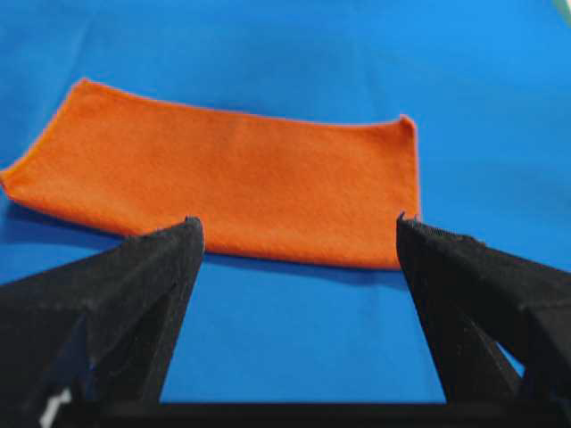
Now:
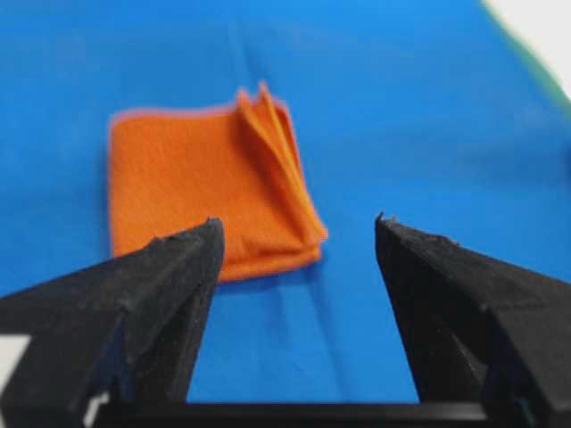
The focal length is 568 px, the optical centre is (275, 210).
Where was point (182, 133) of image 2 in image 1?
[294, 128]
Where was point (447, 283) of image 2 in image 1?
on the gripper
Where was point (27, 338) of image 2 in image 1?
moved
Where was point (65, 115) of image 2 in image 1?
[186, 93]
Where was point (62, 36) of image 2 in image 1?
[193, 26]
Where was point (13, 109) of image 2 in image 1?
[139, 79]
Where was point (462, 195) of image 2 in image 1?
[562, 239]
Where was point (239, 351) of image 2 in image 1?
[322, 335]
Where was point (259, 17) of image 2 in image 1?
[378, 44]
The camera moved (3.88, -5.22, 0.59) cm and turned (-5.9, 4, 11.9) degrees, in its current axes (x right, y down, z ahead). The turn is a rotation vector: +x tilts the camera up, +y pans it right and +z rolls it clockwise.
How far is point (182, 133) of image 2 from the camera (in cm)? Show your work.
Match in image 1: (294, 128)
Lens distortion: small
Corrected for the turn = (294, 128) rotated by (5.9, -4, -11.9) degrees = (231, 69)
Parallax in y = 69 − 133 = -64 px
Pixels from centre = 69 − 210 = -141 px
Depth = (focal length × move down − pixels from centre × move ahead) ÷ parallax = (568 × (-5.22) − (-141) × 0.59) ÷ (-64) = (-2964.96 − (-83.19)) ÷ (-64) = -2881.77 ÷ (-64) = 45.0 cm
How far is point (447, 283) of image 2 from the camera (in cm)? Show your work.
Match in image 1: it moves with the camera, so can't triangulate
Depth by eye ≈ 10.8 cm
